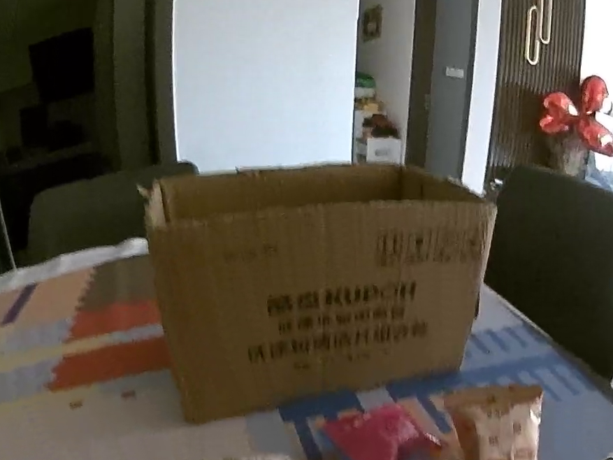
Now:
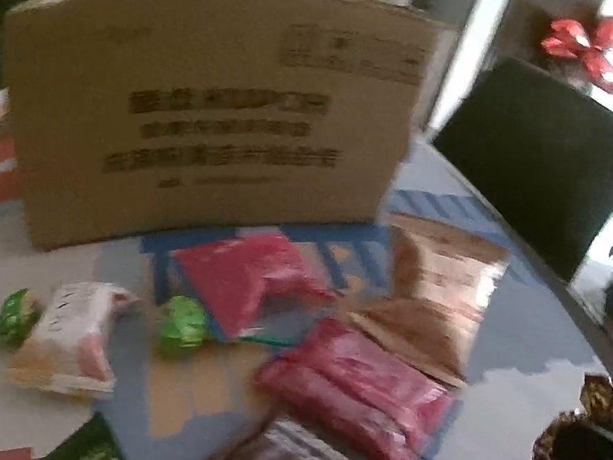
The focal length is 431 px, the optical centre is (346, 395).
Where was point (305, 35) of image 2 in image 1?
[394, 239]
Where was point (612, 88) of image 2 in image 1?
[611, 150]
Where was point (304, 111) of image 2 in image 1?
[399, 298]
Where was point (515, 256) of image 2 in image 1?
[565, 369]
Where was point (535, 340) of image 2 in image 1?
[596, 440]
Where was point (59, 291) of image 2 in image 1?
out of view
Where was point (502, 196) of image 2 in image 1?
[541, 301]
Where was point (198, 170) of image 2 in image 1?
[323, 354]
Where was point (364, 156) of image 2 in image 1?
[445, 323]
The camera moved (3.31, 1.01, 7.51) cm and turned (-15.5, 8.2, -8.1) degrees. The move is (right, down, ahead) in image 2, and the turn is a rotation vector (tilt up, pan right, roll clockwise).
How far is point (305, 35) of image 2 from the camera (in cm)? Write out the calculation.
Same point in image 1: (394, 239)
Lens distortion: too large to triangulate
Depth by eye ~ 15.1 cm
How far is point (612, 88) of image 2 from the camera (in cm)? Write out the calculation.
Same point in image 1: (611, 150)
Lens distortion: too large to triangulate
Depth by eye ~ 162.4 cm
